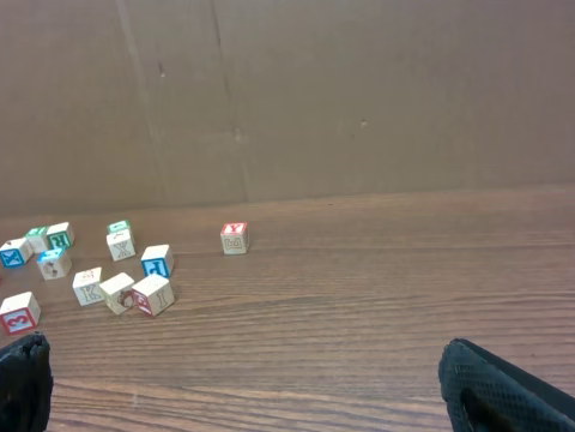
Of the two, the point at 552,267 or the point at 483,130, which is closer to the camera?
the point at 552,267

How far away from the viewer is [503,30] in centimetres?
51.4

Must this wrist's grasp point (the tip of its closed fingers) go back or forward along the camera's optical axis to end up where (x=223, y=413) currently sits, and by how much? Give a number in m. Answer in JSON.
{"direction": "forward", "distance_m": 0.200}

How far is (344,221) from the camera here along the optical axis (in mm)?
553

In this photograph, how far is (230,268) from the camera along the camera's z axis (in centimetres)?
47.8

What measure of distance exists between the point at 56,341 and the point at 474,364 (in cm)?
42.4

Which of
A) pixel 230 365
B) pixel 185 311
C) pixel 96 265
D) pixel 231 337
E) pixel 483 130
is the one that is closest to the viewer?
pixel 230 365

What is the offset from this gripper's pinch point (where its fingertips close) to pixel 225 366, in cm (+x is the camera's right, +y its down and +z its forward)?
(-4.6, 9.7, 24.2)

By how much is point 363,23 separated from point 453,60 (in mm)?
130

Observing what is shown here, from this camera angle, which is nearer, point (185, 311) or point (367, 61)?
point (185, 311)

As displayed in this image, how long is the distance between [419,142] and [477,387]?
1.786 ft

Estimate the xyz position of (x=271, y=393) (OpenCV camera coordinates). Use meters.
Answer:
(-0.013, 0.140, 0.308)

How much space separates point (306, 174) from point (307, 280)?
0.769 feet

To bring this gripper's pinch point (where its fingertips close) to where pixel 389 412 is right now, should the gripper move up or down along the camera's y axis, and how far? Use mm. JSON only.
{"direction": "down", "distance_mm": 106}

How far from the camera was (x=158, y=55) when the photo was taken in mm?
569

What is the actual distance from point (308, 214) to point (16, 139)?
56.3cm

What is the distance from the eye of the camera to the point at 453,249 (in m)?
0.461

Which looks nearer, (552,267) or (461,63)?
(552,267)

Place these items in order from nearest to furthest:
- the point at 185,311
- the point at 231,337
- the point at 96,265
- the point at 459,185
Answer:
1. the point at 231,337
2. the point at 185,311
3. the point at 96,265
4. the point at 459,185

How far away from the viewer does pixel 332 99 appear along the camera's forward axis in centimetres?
57.2

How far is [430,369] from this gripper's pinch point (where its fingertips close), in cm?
26.5

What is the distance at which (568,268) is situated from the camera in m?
0.409

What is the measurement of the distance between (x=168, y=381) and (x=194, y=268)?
7.01 inches

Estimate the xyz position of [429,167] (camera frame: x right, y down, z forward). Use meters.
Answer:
(0.211, -0.073, 0.602)

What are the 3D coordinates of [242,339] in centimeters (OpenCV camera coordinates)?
(-4.3, 11.6, 36.5)

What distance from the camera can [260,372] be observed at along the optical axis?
12.89 inches

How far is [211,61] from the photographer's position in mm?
565
